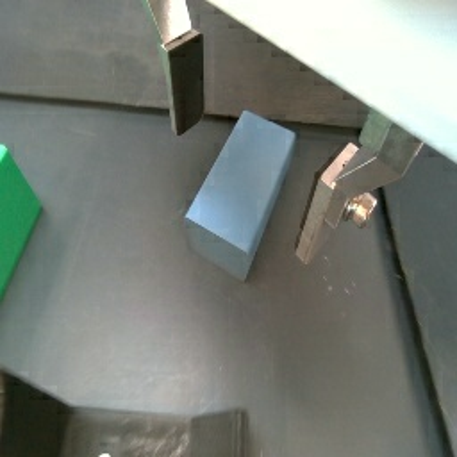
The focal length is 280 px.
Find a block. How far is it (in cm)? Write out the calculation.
Position in the image: (225, 222)
Edge pixels: (205, 180), (272, 206)
Apparent size = sqrt((272 - 205)**2 + (206 - 180)**2) = 72 px
Physical size ~ 5.1 cm
Depth = focal length * physical size / apparent size = 280 * 5.1 / 72 = 19.8 cm
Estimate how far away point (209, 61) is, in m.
0.268
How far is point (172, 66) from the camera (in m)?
0.146
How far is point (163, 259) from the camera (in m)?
0.214
